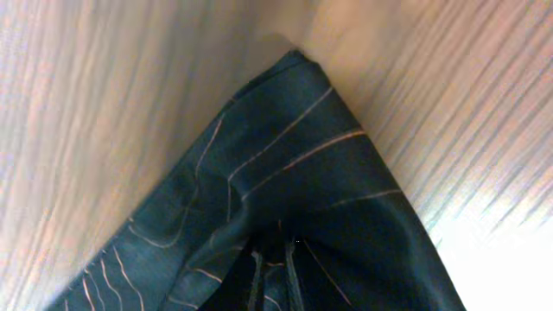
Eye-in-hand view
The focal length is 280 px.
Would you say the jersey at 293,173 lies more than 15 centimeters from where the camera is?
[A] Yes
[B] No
B

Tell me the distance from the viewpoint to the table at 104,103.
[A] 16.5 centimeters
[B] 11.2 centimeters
B

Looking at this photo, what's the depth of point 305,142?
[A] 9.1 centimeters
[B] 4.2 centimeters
A

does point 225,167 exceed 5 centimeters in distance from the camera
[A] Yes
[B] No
A

